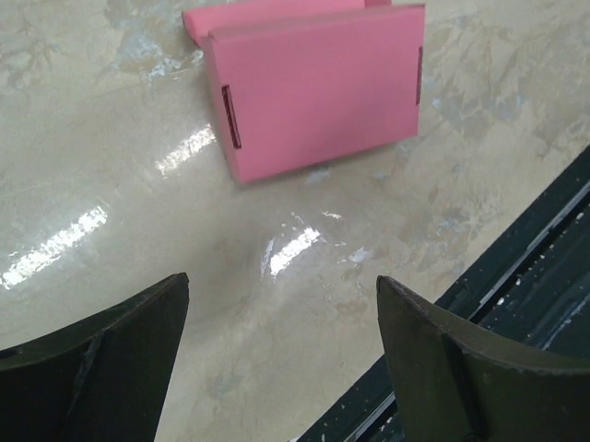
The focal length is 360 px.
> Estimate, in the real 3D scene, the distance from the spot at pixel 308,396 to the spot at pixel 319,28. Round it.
9 in
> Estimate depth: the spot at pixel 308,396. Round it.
10 in
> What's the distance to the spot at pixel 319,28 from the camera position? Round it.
8 in
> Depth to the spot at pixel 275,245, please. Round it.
10 in
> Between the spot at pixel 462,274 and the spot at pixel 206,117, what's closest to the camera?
the spot at pixel 206,117
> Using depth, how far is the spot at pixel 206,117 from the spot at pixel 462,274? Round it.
9 in
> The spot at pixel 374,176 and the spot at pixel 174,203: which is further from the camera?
the spot at pixel 374,176
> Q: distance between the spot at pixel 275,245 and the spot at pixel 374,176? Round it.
4 in
